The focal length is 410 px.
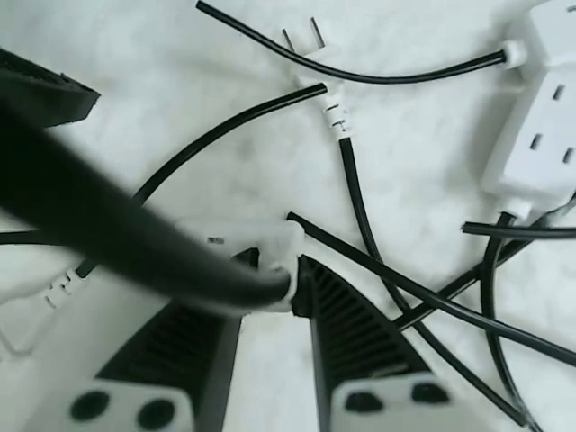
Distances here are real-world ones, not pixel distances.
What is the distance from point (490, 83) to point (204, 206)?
5.13 inches

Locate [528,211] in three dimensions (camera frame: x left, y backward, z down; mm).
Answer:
(-93, -156, 1)

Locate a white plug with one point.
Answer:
(256, 241)

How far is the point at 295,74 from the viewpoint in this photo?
178 millimetres

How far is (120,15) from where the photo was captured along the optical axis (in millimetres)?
188

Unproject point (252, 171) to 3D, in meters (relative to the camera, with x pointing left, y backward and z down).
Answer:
(0.013, -0.169, -0.016)

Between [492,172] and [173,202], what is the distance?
12.6 centimetres

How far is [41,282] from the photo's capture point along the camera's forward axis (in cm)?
16.3

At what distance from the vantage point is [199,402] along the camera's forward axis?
7.6 centimetres

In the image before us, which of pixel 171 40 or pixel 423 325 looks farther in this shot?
pixel 171 40

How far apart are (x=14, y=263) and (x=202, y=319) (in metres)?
0.107

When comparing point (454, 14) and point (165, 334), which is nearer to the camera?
point (165, 334)

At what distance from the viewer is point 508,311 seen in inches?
6.07

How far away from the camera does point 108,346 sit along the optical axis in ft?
0.518

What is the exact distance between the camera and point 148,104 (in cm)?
17.7

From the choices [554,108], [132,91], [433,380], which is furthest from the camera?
[132,91]

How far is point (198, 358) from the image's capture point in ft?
0.291

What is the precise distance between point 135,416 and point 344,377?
41mm
